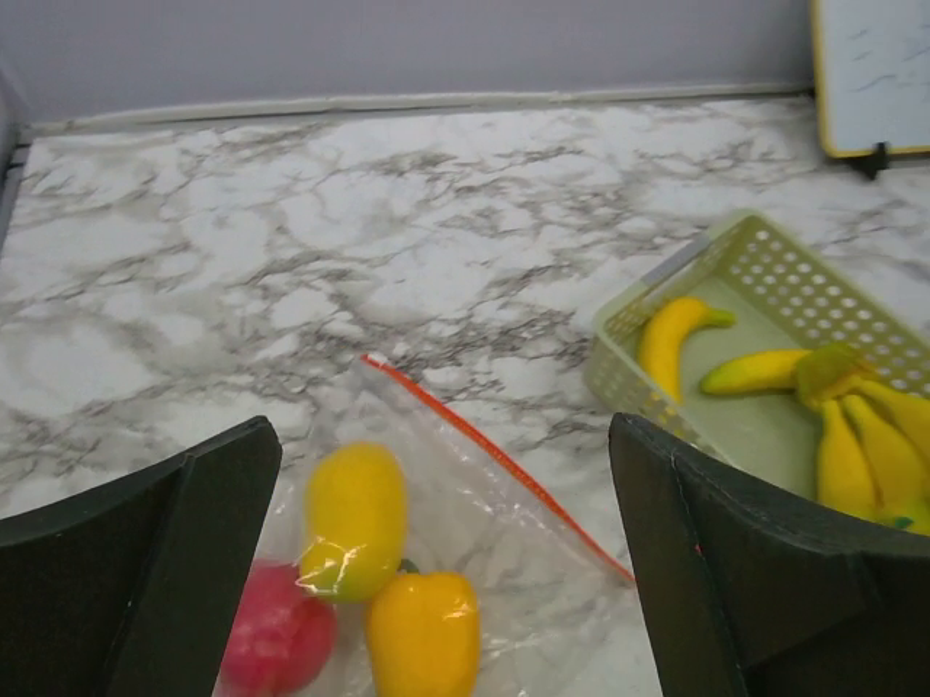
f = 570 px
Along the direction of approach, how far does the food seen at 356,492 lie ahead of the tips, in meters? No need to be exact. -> 0.08 m
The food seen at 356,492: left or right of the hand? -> Left
